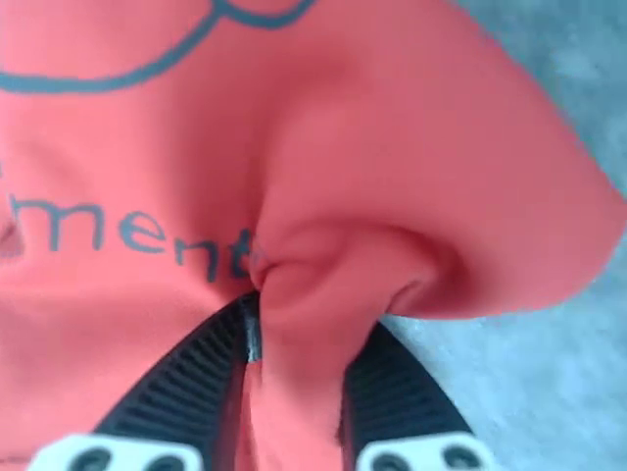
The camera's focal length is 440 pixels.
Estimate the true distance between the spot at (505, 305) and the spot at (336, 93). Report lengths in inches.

2.7 inches.

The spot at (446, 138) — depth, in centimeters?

9.8 centimeters.

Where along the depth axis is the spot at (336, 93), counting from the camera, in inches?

3.8 inches.

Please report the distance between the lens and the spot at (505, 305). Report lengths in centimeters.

11.5 centimeters.

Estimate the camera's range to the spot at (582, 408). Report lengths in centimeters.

14.9 centimeters.

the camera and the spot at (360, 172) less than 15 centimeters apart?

Yes.

